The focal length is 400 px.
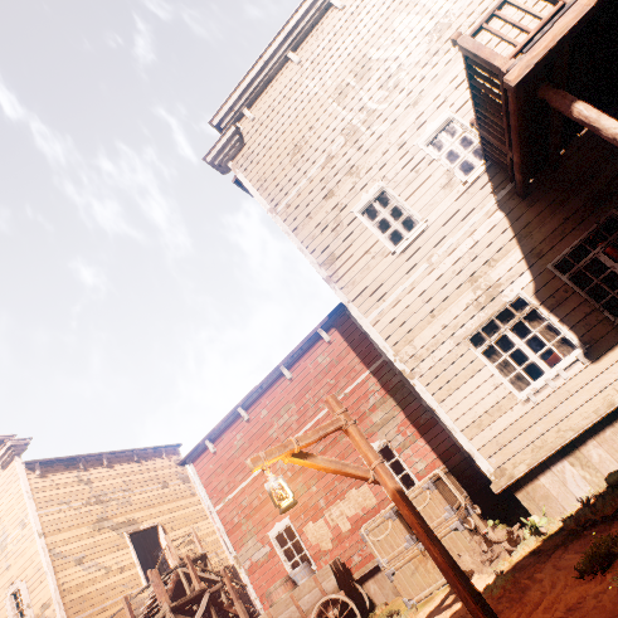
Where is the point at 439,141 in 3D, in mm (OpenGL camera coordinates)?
(3985, 5021, -12398)

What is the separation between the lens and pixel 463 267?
8096 mm

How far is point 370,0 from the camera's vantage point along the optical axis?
10701mm

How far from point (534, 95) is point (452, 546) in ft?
26.4

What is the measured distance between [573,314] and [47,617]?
18.2m

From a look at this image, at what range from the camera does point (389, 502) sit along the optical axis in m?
10.6

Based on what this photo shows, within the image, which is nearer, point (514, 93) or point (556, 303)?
point (514, 93)

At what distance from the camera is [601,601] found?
140 inches

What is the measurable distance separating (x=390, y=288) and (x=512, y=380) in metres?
3.04

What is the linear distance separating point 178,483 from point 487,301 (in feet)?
62.2

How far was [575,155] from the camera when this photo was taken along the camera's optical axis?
7547 mm

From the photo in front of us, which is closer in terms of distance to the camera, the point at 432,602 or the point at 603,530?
the point at 603,530

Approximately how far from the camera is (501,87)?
5671 mm

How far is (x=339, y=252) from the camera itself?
960 centimetres

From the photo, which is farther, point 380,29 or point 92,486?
point 92,486

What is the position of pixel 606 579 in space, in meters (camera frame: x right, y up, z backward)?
(3.01, -2.75, -3.84)

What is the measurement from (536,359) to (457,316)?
1.61 metres

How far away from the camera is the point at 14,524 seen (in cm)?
1524

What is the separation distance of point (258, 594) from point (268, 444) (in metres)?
4.46

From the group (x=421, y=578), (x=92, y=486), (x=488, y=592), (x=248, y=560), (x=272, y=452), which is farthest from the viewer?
(x=92, y=486)

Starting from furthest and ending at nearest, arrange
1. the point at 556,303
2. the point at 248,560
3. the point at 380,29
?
the point at 248,560 → the point at 380,29 → the point at 556,303

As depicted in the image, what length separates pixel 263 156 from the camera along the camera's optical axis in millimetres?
11438

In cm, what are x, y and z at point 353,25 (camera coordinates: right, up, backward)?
(116, 726, -1081)
